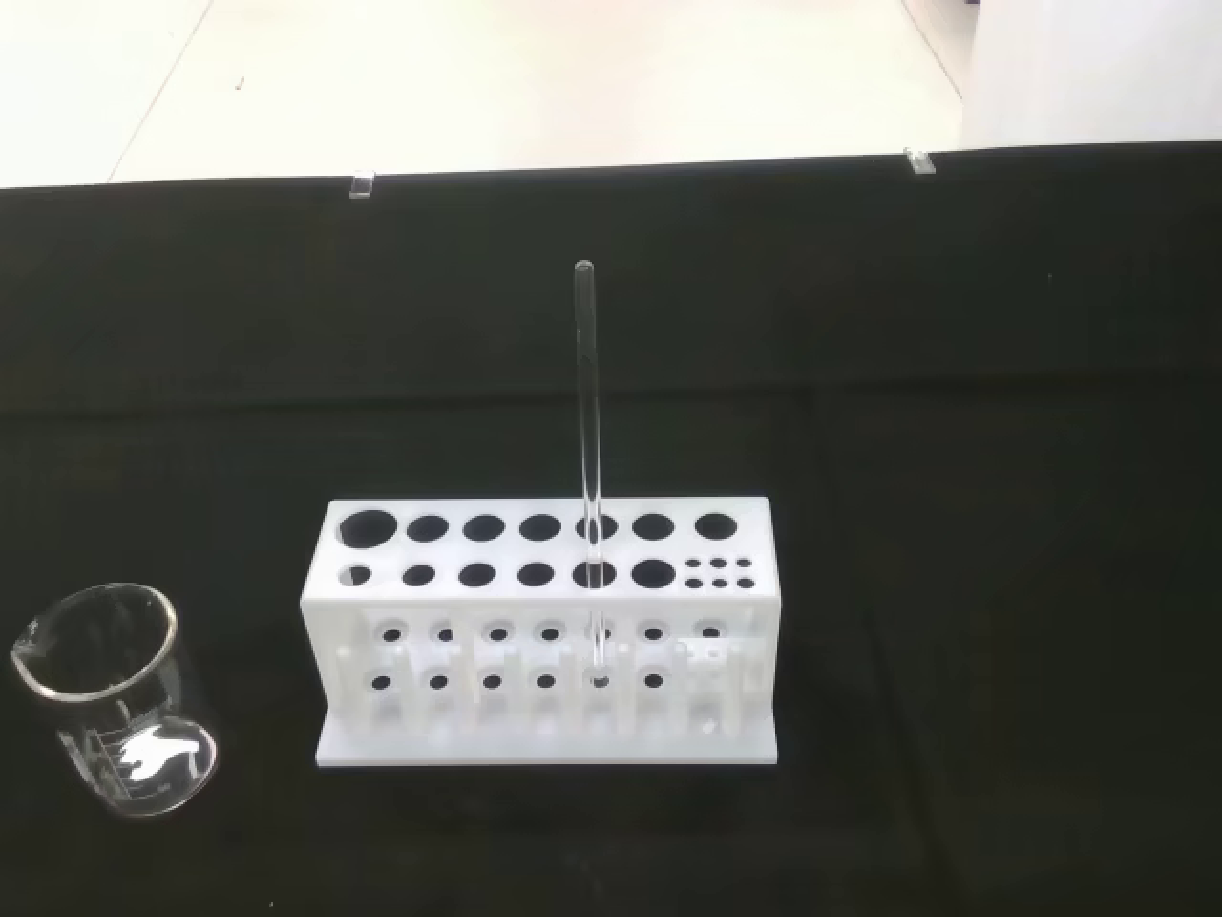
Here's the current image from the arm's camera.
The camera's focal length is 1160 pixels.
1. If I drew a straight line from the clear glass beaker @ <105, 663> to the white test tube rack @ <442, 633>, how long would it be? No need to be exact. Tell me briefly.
Approximately 0.16 m.
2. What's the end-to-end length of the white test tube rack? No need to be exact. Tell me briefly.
Somewhere around 0.23 m.
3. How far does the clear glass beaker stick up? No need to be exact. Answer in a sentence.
It's 0.09 m tall.
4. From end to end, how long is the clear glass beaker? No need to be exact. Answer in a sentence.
My estimate is 0.12 m.
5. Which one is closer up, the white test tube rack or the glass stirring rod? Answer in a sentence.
The glass stirring rod is nearer.
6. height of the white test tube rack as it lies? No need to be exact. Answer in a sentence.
I'd say 0.09 m.
